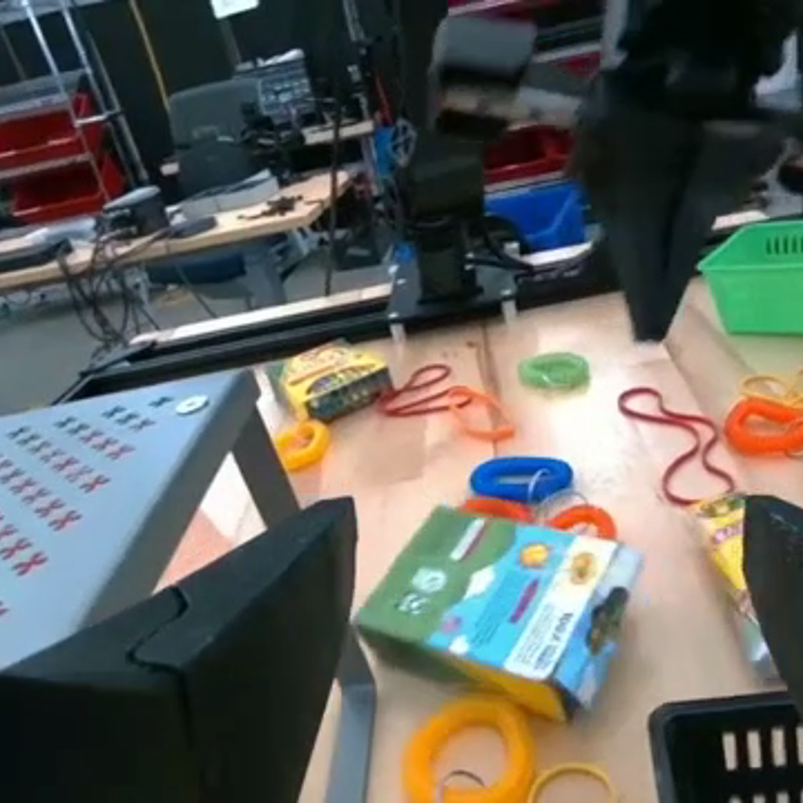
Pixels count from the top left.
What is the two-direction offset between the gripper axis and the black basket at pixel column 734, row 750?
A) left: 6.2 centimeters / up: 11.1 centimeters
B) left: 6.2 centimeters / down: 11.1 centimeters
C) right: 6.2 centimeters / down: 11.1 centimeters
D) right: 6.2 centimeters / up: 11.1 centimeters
C
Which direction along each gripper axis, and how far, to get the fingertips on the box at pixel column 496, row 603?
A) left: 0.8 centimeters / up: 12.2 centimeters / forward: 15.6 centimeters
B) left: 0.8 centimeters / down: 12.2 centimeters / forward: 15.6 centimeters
B
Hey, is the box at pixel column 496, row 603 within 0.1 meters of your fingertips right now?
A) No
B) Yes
A
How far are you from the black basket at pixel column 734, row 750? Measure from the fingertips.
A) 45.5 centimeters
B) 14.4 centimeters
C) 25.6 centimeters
B
